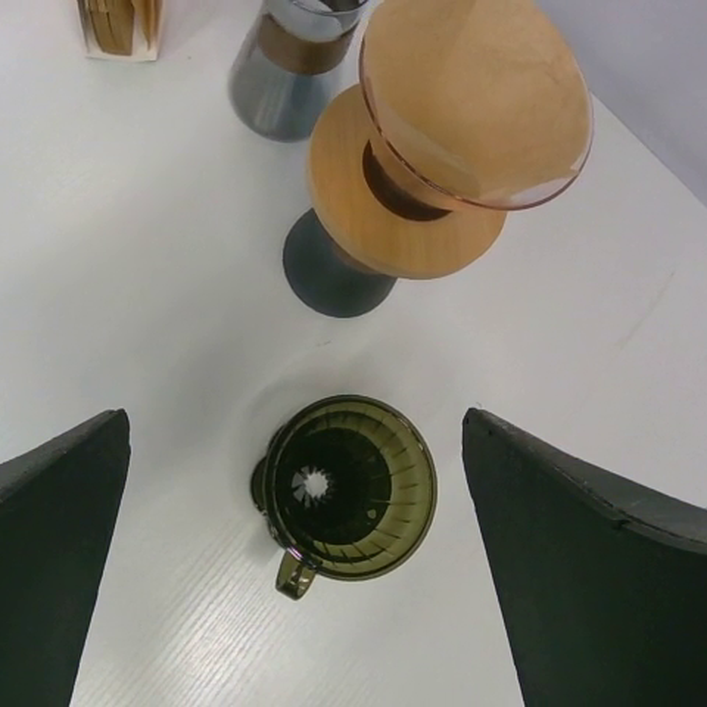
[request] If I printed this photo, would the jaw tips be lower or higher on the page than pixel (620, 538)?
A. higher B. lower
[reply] A.
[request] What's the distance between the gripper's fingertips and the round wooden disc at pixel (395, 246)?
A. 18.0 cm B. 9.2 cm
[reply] A.
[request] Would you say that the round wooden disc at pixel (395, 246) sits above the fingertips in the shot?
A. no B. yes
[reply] B.
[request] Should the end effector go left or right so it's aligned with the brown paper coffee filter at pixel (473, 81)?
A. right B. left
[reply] A.
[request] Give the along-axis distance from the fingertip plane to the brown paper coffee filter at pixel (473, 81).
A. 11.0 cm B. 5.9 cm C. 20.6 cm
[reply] C.
